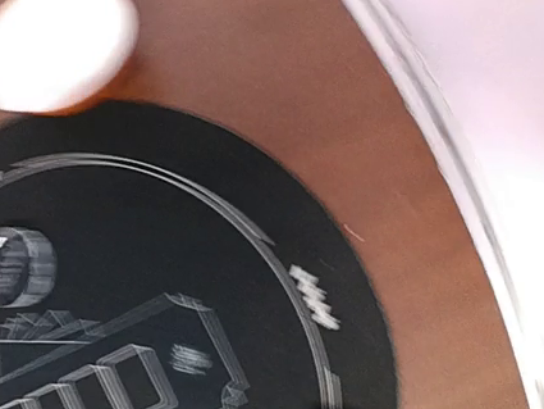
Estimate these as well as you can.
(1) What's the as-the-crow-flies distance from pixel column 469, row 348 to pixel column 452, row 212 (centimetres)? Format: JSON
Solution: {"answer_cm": 9.6}
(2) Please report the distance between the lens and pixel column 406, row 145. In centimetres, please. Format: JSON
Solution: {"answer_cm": 30.6}
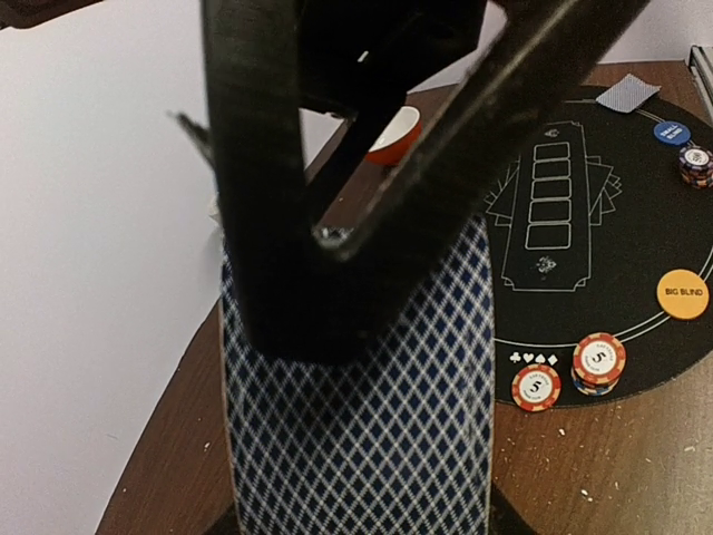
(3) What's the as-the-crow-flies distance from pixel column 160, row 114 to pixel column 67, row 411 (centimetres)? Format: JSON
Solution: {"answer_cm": 48.6}
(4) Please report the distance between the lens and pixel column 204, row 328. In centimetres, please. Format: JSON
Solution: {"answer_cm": 57.0}
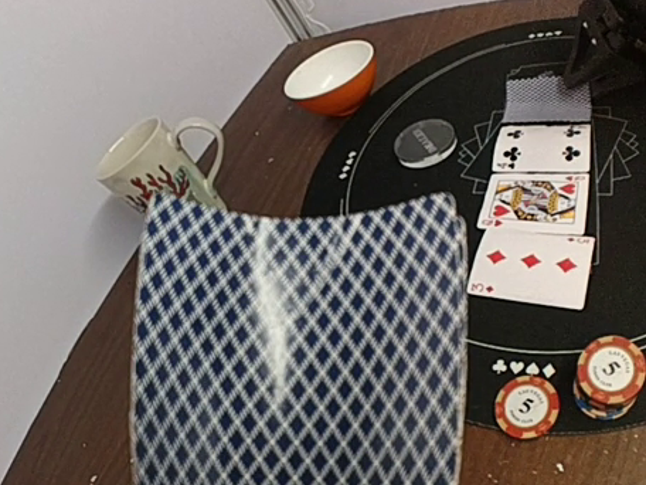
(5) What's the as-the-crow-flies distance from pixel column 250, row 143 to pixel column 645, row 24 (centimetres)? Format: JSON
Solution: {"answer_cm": 49.1}
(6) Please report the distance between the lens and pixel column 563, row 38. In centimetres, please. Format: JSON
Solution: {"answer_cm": 46.6}
